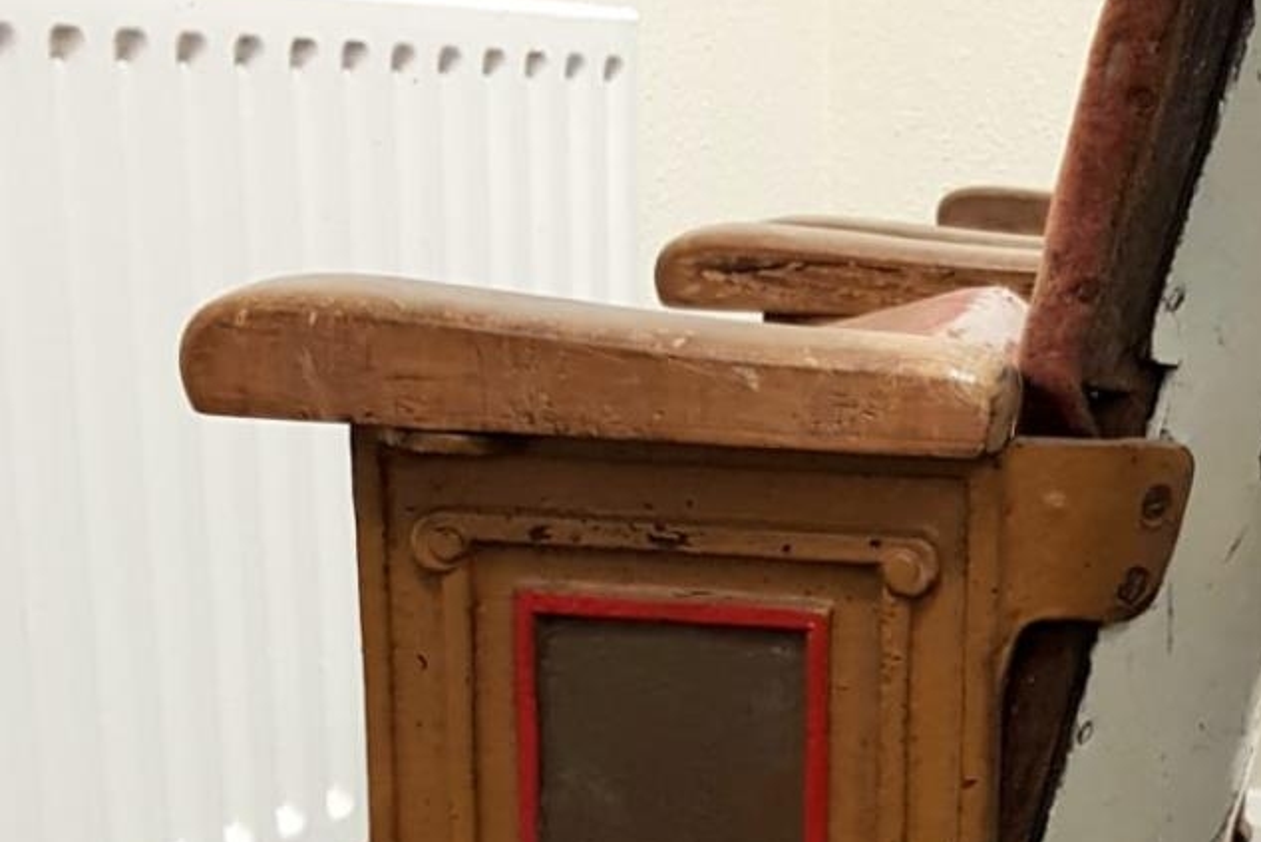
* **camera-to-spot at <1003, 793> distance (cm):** 129
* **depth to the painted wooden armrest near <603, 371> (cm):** 121
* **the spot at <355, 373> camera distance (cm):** 122
